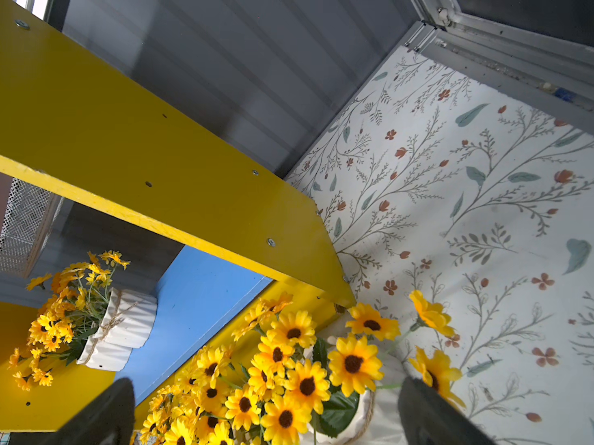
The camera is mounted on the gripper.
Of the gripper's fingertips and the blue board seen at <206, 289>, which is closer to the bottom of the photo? The gripper's fingertips.
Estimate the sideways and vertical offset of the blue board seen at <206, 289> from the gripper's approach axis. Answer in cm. Left: 9.3 cm / down: 13.9 cm.
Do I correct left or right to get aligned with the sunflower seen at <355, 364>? Right.
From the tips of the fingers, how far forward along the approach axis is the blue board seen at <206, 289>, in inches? 9.7 in.
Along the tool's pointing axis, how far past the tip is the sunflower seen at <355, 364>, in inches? 2.7 in.
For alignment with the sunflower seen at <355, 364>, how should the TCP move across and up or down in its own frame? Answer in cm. Right: 5.5 cm / down: 6.6 cm.
